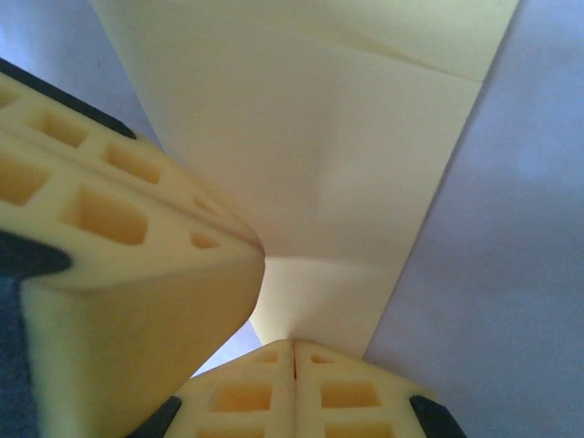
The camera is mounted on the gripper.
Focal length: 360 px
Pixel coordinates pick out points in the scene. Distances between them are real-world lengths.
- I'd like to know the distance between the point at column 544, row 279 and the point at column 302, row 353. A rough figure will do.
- 0.05 m
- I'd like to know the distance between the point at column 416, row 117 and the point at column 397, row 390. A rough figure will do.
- 0.05 m
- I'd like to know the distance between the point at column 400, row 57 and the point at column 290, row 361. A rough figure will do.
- 0.06 m
